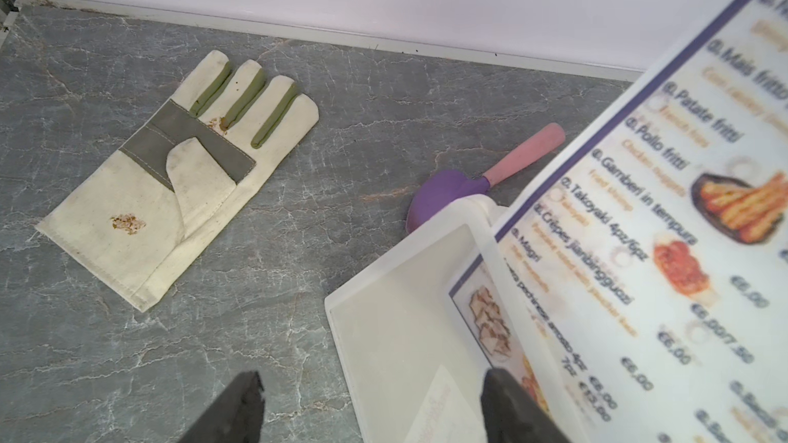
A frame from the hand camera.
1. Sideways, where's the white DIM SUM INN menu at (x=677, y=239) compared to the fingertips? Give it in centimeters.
Maybe 10 cm to the right.
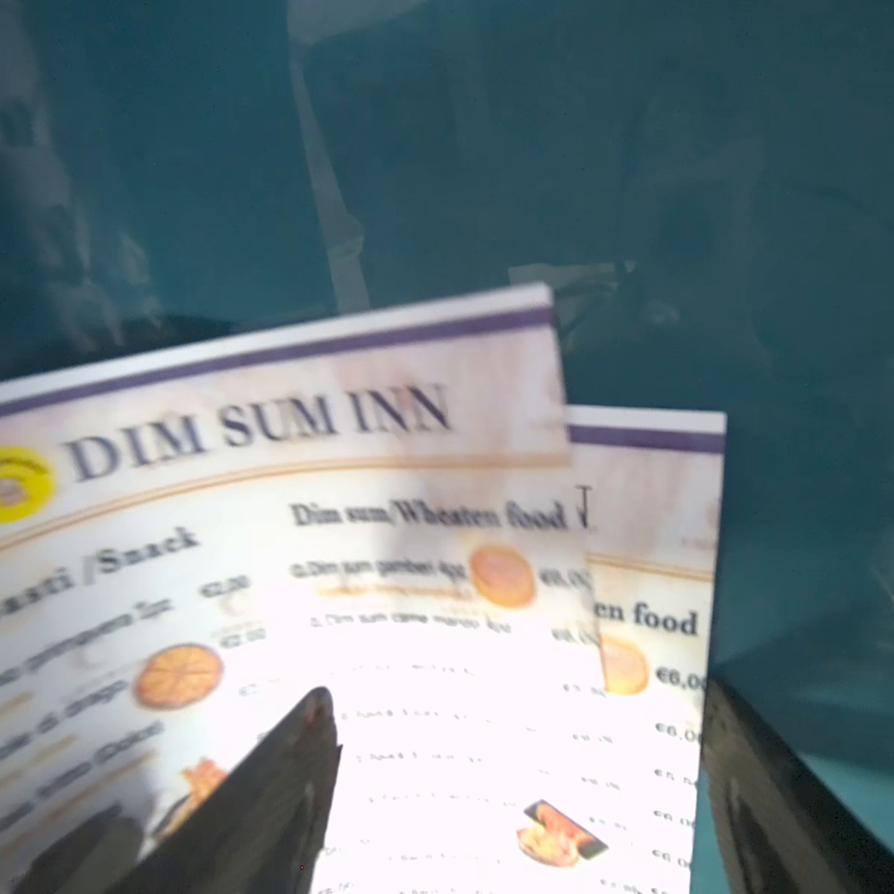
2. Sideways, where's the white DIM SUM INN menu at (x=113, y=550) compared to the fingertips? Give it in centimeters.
Maybe 7 cm to the left.
